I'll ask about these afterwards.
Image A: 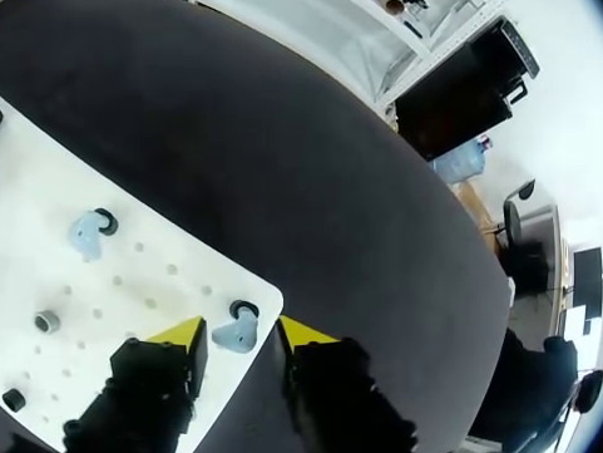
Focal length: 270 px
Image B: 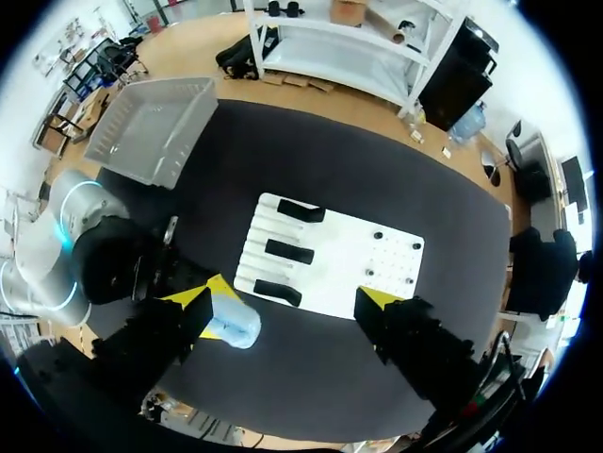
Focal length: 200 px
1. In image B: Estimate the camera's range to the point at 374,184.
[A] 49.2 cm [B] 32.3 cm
B
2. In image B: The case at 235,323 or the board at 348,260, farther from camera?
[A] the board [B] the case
A
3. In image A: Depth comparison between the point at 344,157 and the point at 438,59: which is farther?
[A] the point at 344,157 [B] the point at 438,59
B
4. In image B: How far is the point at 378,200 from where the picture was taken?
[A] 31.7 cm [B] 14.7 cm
A
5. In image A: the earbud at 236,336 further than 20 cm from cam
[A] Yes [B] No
B
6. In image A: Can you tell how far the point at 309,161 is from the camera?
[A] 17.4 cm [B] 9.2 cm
A
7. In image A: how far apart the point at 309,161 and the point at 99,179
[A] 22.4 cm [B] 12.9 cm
B
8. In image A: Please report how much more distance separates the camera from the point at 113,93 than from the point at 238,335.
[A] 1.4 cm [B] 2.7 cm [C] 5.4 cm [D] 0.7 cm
B
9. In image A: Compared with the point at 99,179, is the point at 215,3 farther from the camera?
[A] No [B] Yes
B
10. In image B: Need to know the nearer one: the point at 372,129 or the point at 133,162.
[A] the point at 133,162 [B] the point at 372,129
A
